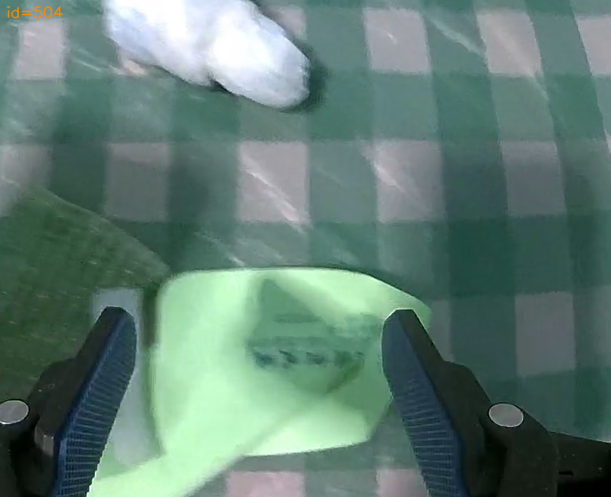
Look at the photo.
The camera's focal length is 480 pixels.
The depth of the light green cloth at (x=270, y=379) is 185 millimeters.
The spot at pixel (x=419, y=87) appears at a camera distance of 213 millimeters.
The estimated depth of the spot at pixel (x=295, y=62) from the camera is 182 millimeters.
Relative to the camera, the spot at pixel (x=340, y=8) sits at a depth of 215 millimeters.
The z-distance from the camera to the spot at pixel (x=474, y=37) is 215 millimeters.
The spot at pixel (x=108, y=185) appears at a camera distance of 202 millimeters.
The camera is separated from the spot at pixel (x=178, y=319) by 188 millimeters.
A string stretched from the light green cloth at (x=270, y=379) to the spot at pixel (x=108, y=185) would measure 110 millimeters.
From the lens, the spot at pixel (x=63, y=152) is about 202 millimeters away.
